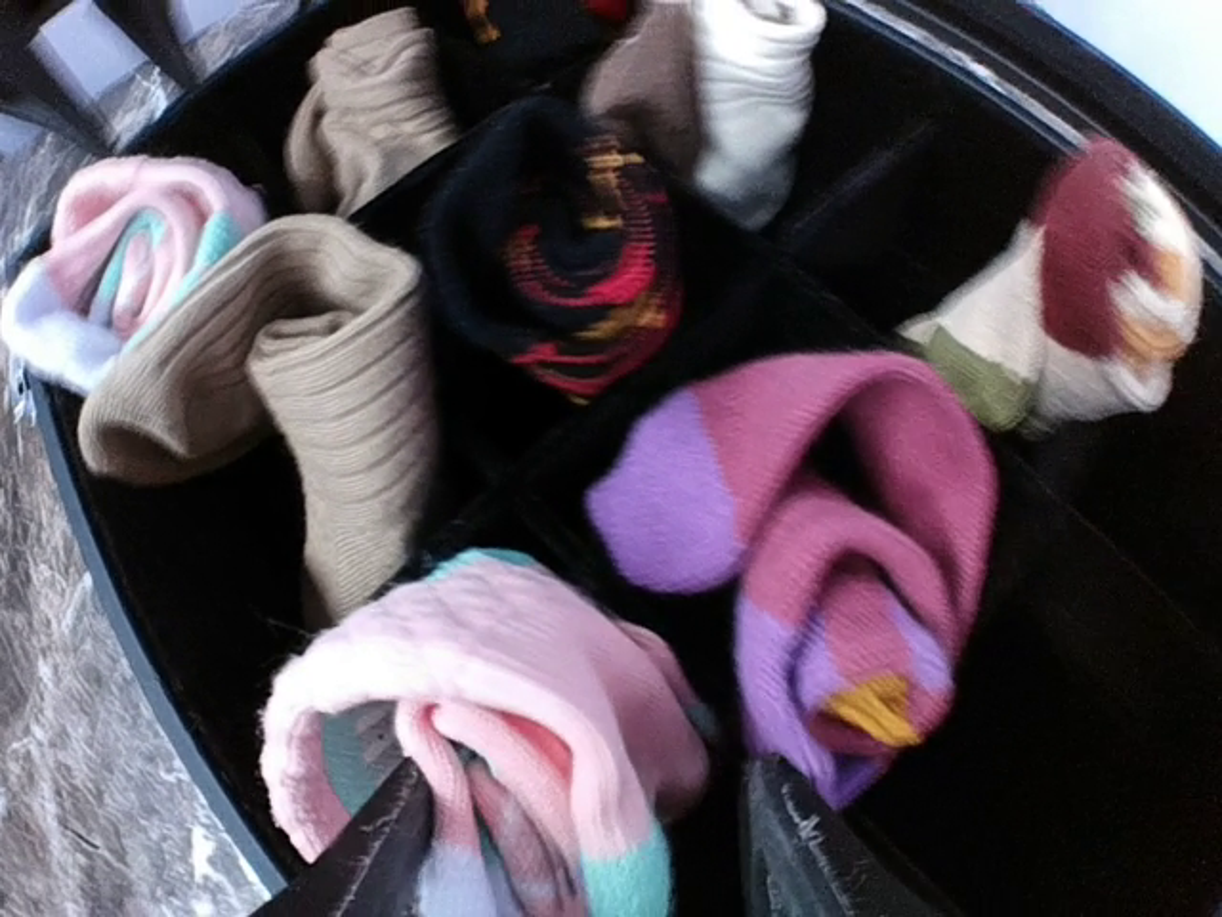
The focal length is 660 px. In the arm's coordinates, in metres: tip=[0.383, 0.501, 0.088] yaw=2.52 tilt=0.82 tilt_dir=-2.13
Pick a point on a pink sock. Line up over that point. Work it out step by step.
Pink sock: pixel (503, 736)
Spot straight below the gripper: (595, 792)
Gap right in the image: about -0.010 m
Gap up in the image: about 0.010 m
Image right, in the arm's axes = (cos(yaw), sin(yaw)) = (cos(2.52), sin(2.52)) = (-0.813, 0.582)
Image up, in the arm's axes = (-sin(yaw), cos(yaw)) = (-0.582, -0.813)
Move = gap right * image right + gap up * image up = -0.010 * (-0.813, 0.582) + 0.010 * (-0.582, -0.813) = (0.002, -0.014) m
Target = tip + move = (0.383, 0.501) + (0.002, -0.014) = (0.385, 0.487) m
Length of the move = sqrt(0.002^2 + (-0.014)^2) = 0.014 m
Lined up already (within 0.02 m)? 0.014 < 0.02, so yes
